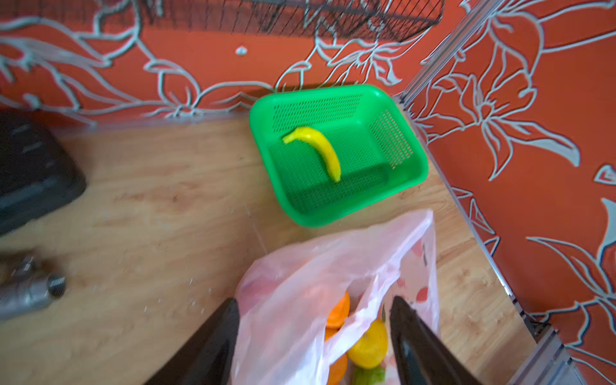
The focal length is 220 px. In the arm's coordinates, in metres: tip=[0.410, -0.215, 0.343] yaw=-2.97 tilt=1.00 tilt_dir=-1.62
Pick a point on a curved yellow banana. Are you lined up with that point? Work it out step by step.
Curved yellow banana: at (320, 146)
Spot straight below the gripper: (249, 309)
Error right in the picture ≈ 0.116 m
Error up in the picture ≈ 0.318 m
Picture right, in the arm's axes = (cos(yaw), sin(yaw)) = (cos(-2.97), sin(-2.97)) = (-0.985, -0.171)
Picture up, in the arm's axes = (-sin(yaw), cos(yaw)) = (0.171, -0.985)
Move = error right · picture right + error up · picture up = 0.116 · (-0.985, -0.171) + 0.318 · (0.171, -0.985) = (-0.060, -0.333) m
Target = tip + move = (0.410, -0.215) + (-0.060, -0.333) = (0.350, -0.548) m
Distance to move = √((-0.060)² + (-0.333)²) = 0.338 m
Lined up (within 0.02 m)? 0.338 ≥ 0.02, so no
